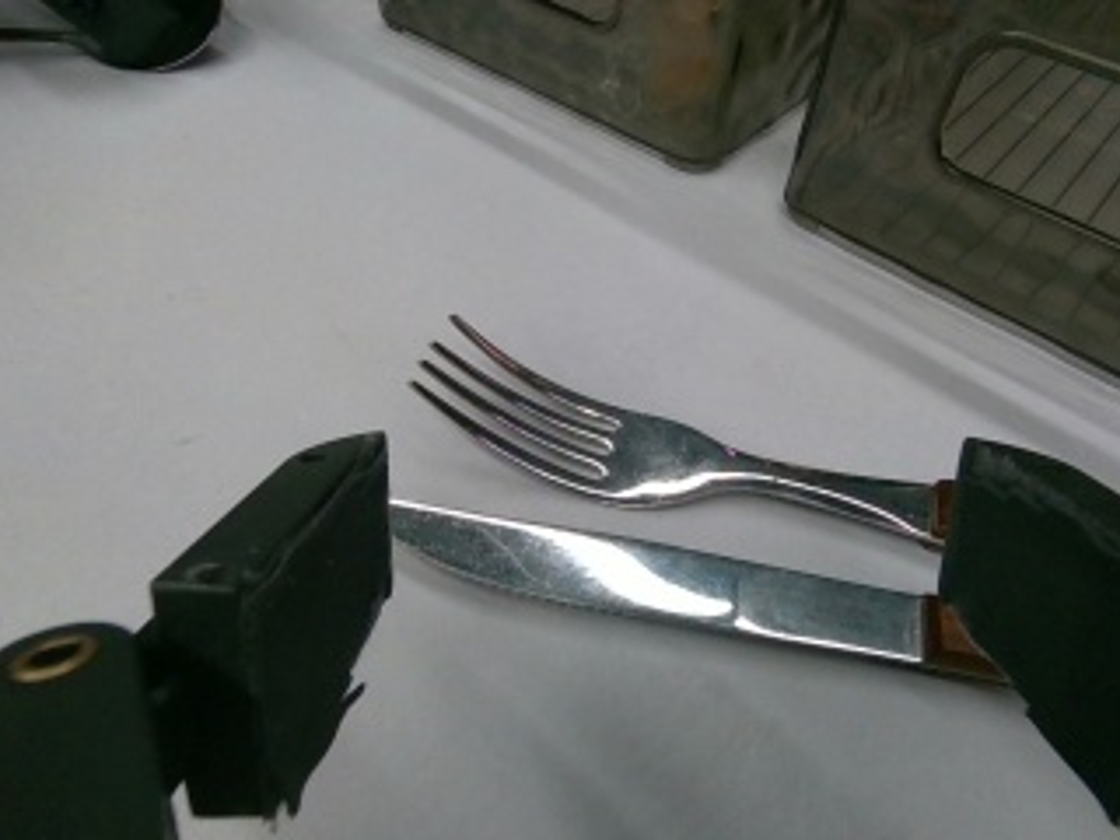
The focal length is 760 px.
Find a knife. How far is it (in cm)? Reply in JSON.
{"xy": [621, 575], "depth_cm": 14.1}
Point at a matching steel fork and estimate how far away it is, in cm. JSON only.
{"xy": [624, 456], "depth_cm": 15.9}
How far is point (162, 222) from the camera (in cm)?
20.5
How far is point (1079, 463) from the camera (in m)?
0.163
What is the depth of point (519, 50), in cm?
24.0
